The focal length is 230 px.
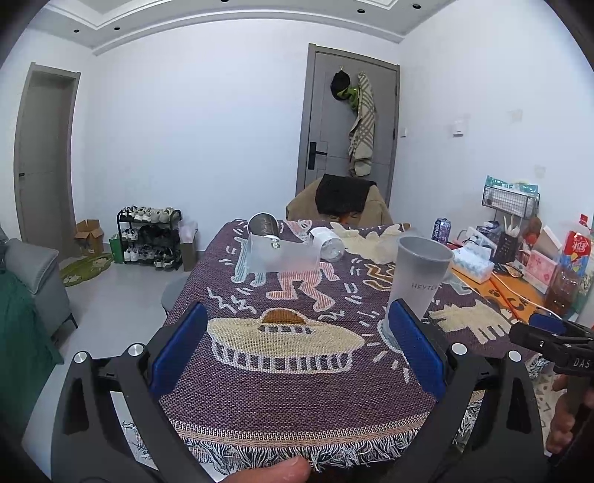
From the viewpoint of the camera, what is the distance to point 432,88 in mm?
1225

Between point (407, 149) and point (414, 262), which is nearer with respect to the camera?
point (414, 262)

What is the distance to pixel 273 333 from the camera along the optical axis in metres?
0.310

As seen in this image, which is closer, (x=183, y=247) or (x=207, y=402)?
(x=207, y=402)

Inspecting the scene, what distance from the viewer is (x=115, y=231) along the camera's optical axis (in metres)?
1.886

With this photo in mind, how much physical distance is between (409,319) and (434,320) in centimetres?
35.4

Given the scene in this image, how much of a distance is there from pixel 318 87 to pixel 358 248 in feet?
5.437

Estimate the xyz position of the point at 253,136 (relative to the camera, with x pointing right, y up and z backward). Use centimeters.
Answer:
(-37.1, 85.8, -177.6)

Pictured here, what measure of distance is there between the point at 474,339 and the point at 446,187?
1.280 metres

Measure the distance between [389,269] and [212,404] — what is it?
50.5cm

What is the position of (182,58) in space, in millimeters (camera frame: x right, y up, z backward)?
(-1061, 1671, -1416)

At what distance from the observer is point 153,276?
169.8 cm

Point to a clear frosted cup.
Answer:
[282, 255]

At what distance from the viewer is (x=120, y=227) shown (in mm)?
1680

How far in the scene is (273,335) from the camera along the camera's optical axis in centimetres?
30.7

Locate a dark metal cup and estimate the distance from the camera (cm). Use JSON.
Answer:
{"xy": [264, 225], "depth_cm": 58.0}

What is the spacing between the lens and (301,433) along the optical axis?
0.170 m

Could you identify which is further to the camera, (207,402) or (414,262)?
(414,262)

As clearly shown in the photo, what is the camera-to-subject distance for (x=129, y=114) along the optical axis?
152.4 centimetres
